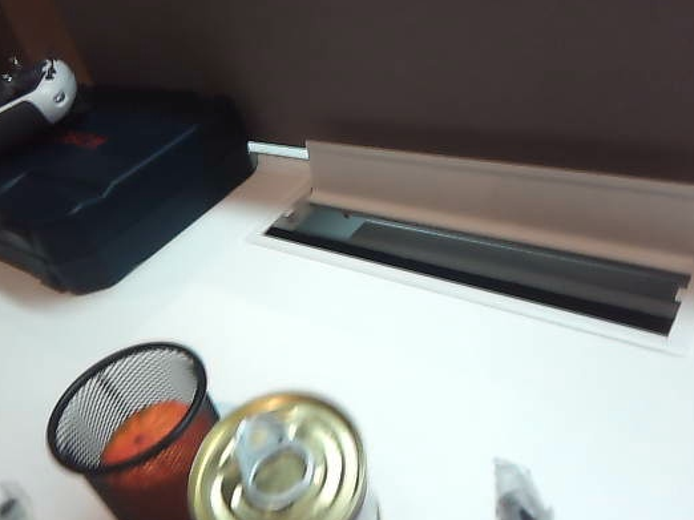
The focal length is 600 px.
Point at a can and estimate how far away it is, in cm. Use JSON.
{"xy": [281, 498], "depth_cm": 17.5}
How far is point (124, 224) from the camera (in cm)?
60.4
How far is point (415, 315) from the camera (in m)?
0.477
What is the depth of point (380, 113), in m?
0.599
